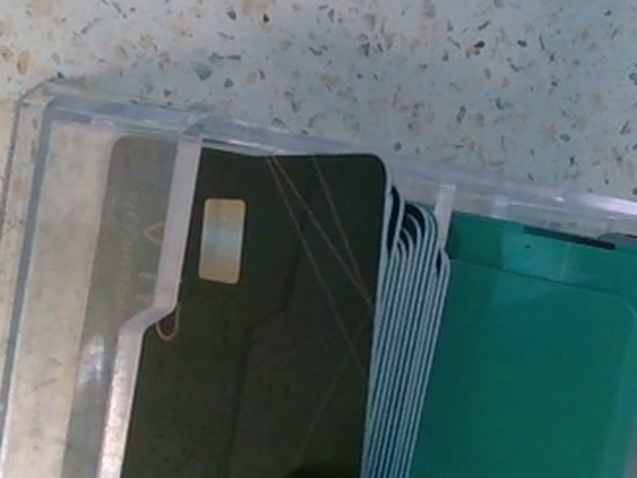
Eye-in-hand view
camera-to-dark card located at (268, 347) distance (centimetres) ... 9.3
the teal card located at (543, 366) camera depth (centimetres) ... 9.8
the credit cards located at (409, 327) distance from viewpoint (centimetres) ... 9.1
